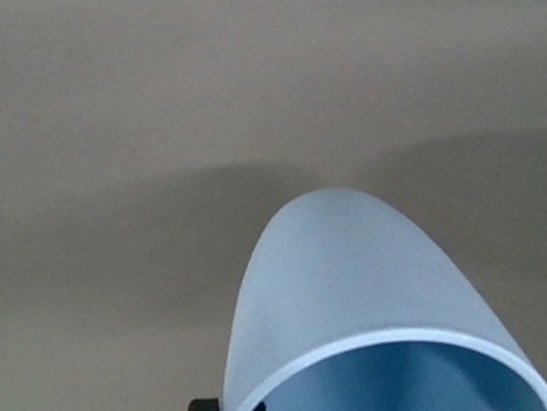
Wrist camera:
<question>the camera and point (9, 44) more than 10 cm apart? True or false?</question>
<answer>True.</answer>
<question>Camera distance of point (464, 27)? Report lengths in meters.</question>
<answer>0.248 m.</answer>
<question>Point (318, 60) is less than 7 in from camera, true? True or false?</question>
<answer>False.</answer>
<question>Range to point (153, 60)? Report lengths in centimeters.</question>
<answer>26.0 cm.</answer>
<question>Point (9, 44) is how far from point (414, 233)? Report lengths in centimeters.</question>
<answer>17.8 cm.</answer>
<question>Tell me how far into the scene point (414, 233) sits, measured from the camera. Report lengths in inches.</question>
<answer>7.7 in.</answer>
